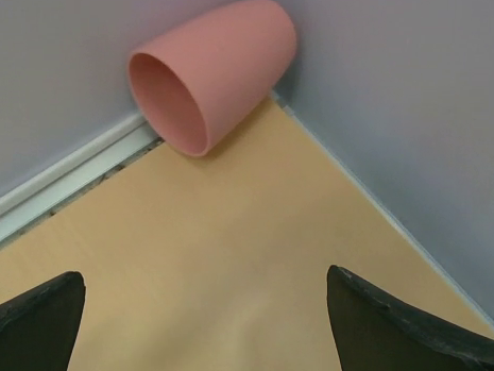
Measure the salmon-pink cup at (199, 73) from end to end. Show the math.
True size ~ 12.6 cm
Edge pixels: (149, 122), (275, 2)
Size in the image = sqrt((275 - 149)**2 + (122 - 2)**2) = 174 px
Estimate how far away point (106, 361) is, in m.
0.263
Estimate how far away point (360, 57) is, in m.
0.281
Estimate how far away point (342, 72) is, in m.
0.303
